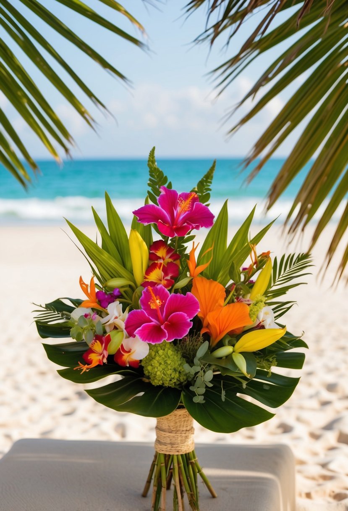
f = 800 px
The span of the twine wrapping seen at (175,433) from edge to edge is 0.2 ft.
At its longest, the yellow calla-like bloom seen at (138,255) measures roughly 0.3 ft.
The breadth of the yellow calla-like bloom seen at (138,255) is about 0.1 ft.
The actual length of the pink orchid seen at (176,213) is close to 0.4 ft.
